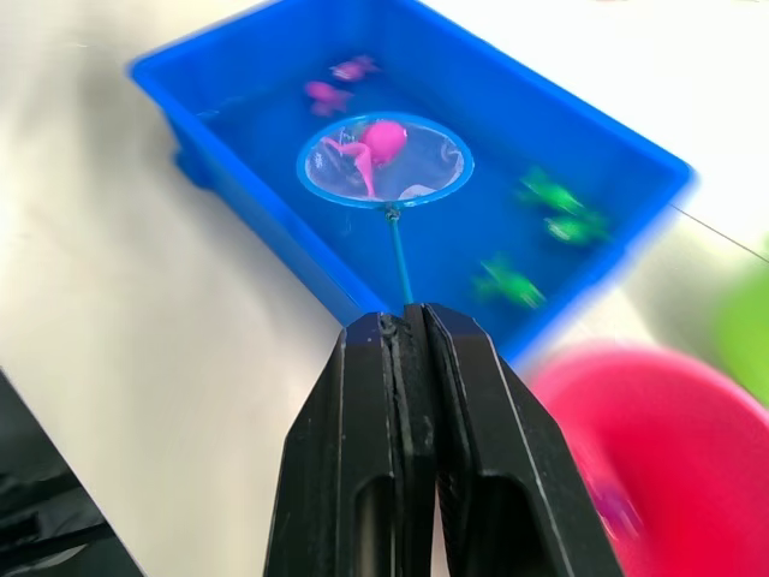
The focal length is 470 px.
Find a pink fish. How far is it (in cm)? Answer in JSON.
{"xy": [329, 99], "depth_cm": 35.4}
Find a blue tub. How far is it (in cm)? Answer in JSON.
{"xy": [196, 75], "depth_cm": 30.6}
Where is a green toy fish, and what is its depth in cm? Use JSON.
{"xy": [502, 281], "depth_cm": 27.8}
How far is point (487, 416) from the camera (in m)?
0.06
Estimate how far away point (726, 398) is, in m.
0.19
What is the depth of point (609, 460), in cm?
22.4
